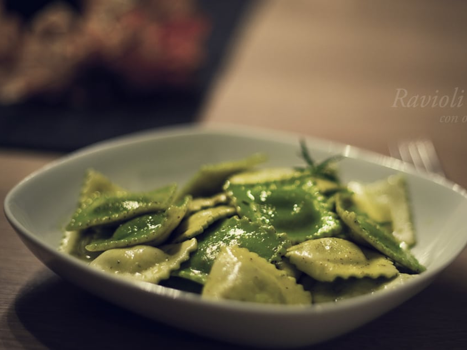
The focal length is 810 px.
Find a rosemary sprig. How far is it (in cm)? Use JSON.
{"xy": [321, 166], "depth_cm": 40.3}
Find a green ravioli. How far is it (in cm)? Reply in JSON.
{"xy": [232, 239], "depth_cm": 34.9}
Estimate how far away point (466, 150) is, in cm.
55.6
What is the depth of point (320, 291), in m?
0.34
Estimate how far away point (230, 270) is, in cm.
31.8
